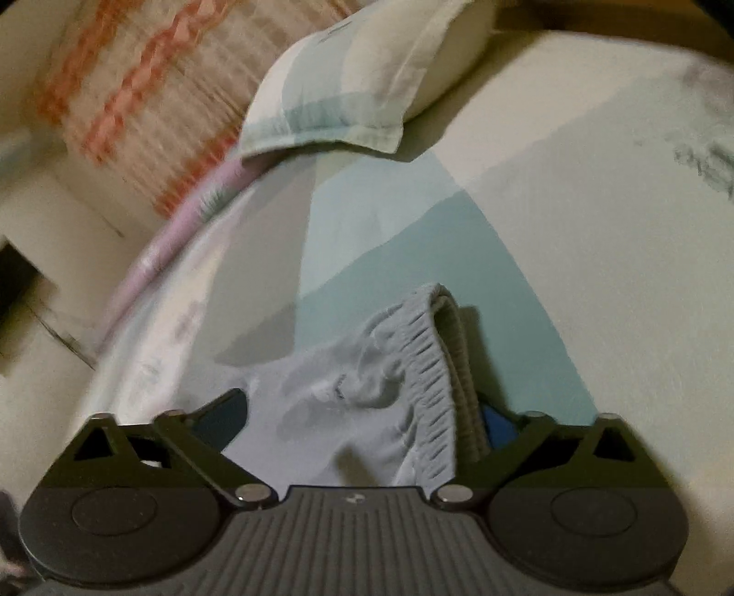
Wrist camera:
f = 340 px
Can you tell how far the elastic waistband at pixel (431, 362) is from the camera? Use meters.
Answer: ~0.127 meters
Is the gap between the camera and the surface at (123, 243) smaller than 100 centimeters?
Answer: no
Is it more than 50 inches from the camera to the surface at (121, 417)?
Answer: no
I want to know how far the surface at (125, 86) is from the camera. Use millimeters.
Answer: ~1693 millimeters
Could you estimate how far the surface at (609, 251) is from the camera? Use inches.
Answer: ~5.2 inches
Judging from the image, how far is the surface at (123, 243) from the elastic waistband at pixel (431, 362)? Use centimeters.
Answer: ~313.9 centimeters
